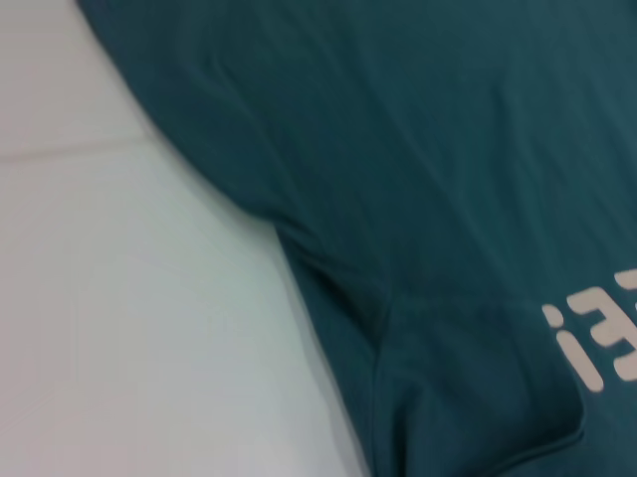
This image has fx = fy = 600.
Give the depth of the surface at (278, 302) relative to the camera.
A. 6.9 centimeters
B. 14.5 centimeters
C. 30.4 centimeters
C.
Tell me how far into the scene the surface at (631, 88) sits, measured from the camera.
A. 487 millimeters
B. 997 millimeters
A.
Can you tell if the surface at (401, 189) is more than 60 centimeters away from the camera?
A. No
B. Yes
A.
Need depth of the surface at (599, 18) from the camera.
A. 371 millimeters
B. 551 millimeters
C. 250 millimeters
B.
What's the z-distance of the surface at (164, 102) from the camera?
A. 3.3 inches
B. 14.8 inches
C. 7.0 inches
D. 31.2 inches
B.
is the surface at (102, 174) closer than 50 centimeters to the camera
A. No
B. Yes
B.
